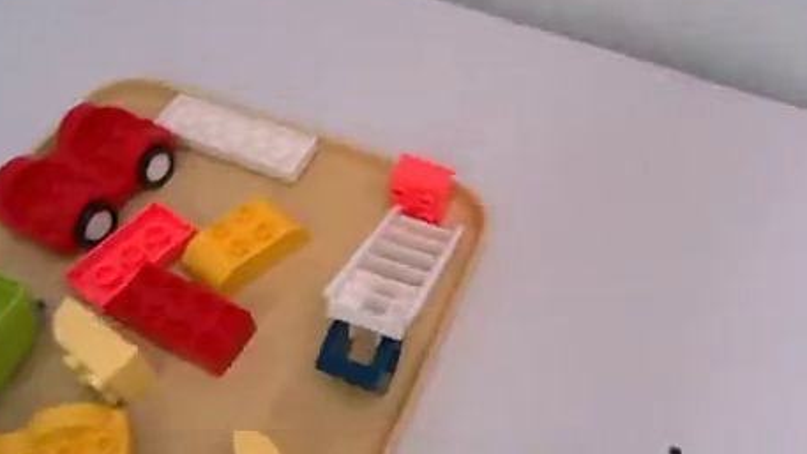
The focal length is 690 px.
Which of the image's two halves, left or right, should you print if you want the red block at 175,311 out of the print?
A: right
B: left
A
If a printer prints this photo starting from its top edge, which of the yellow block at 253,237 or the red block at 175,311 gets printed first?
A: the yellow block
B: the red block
A
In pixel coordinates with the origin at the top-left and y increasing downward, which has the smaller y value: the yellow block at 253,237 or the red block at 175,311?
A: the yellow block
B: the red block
A
